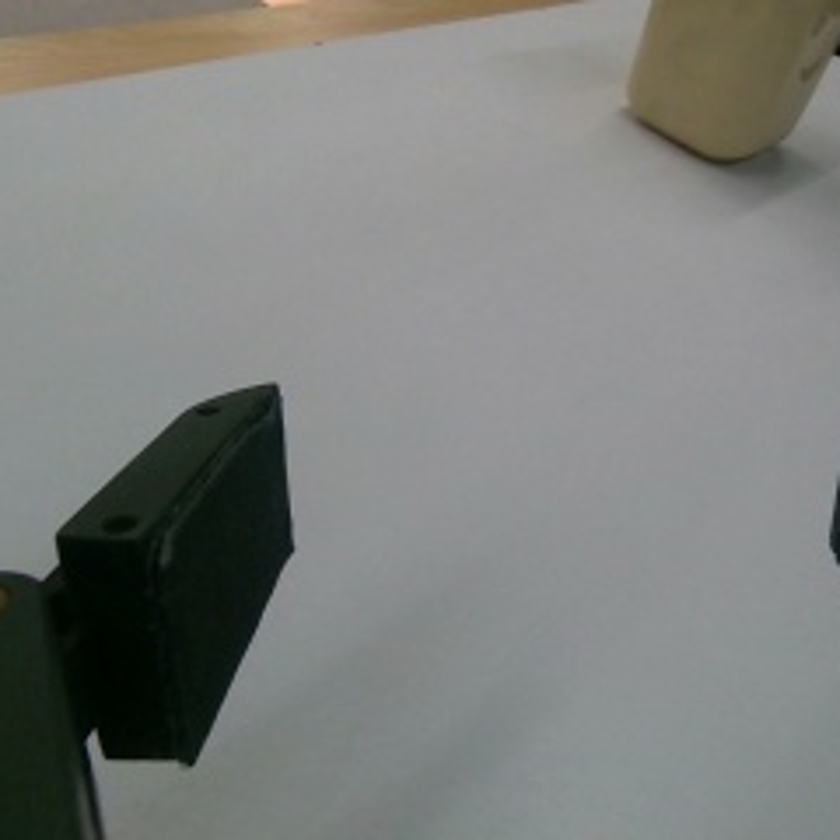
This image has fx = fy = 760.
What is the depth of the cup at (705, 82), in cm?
39.2
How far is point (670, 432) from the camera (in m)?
0.257
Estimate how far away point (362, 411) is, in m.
0.234
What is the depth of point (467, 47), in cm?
45.5
